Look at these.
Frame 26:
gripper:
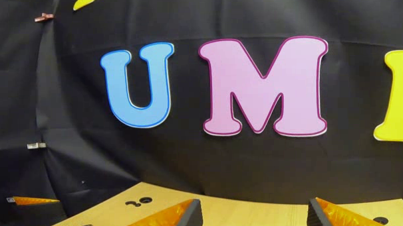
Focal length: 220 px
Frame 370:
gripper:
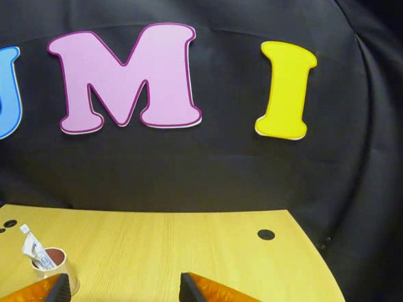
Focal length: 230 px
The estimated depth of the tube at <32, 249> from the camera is 250 mm.
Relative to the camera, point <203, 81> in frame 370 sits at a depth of 522 mm.
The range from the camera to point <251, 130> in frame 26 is 602 mm.
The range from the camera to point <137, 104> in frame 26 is 741 mm.
